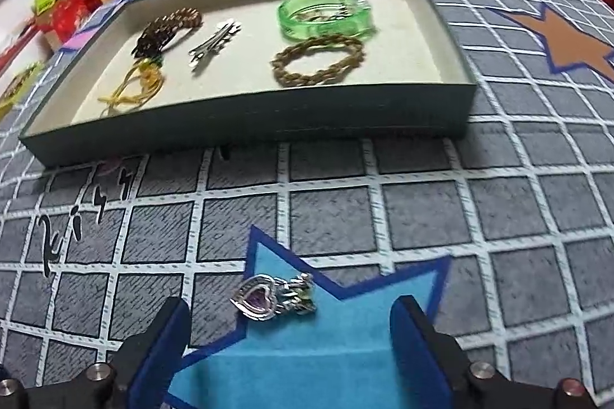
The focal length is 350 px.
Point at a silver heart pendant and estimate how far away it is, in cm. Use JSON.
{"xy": [272, 304], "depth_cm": 13.0}
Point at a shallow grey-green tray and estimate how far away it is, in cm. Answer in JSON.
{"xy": [252, 122], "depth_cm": 16.8}
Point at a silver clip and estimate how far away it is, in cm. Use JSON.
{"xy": [214, 45], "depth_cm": 23.6}
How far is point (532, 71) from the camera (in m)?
0.185
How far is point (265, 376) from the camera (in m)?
0.121
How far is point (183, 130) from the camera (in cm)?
17.6
